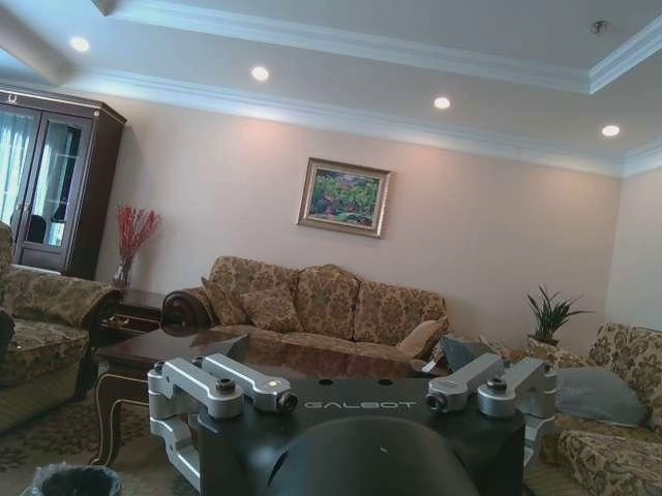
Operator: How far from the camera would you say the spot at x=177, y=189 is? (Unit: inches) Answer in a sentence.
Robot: The spot at x=177, y=189 appears at a camera distance of 148.6 in.
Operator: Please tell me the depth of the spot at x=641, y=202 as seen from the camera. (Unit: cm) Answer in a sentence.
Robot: The spot at x=641, y=202 appears at a camera distance of 351.5 cm.
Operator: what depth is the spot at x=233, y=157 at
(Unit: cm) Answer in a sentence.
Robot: Measured from the camera, the spot at x=233, y=157 is 379.4 cm away.
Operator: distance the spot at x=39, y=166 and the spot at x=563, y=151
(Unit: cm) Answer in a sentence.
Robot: From the spot at x=39, y=166 to the spot at x=563, y=151 it is 467.0 cm.
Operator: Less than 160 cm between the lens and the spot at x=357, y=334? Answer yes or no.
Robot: no
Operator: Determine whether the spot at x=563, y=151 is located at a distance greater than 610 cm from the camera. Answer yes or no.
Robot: no
